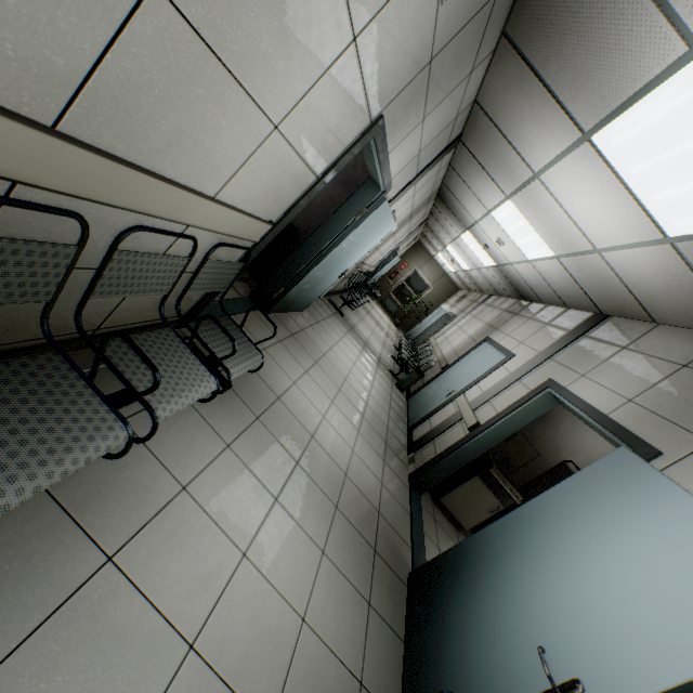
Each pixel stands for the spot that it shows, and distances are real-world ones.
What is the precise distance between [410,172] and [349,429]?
3.19 m

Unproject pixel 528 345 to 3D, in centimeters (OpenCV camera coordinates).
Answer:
(288, -1, 546)

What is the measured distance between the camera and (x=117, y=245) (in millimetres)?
1363

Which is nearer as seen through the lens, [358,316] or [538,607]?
[538,607]

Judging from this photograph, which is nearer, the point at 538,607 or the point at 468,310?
the point at 538,607

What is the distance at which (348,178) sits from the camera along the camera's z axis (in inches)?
184

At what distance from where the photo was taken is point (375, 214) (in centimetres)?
415

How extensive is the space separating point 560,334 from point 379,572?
4129mm

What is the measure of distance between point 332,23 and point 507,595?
3104 mm

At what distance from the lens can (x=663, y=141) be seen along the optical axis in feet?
6.81

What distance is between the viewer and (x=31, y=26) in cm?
73

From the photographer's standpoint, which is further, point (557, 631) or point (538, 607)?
point (538, 607)

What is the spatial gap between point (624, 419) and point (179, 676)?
341 cm

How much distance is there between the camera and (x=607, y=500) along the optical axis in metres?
2.24

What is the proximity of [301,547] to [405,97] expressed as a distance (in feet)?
10.1

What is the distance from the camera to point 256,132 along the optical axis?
1534 mm

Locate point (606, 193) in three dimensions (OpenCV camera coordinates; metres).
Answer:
(2.13, -1.25, 2.83)

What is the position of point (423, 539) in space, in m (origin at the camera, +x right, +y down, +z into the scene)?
(0.83, 2.08, 3.73)

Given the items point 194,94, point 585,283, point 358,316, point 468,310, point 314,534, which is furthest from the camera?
point 468,310

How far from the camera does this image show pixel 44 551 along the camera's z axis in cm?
128

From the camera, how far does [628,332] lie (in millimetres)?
3859

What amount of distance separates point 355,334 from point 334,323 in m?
1.08

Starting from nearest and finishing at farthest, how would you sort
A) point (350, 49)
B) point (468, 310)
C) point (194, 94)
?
point (194, 94) < point (350, 49) < point (468, 310)
